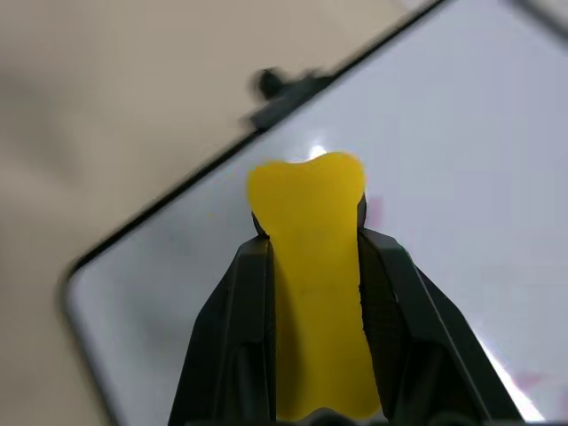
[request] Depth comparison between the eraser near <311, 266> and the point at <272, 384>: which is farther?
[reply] the eraser near <311, 266>
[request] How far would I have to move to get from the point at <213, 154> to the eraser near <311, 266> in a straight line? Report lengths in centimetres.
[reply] about 6.4 cm
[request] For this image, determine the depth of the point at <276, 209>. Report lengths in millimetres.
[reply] about 91 mm
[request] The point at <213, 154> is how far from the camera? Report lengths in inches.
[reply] about 5.3 in
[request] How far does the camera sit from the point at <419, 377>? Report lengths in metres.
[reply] about 0.063 m
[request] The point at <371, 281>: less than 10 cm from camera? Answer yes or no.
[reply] yes
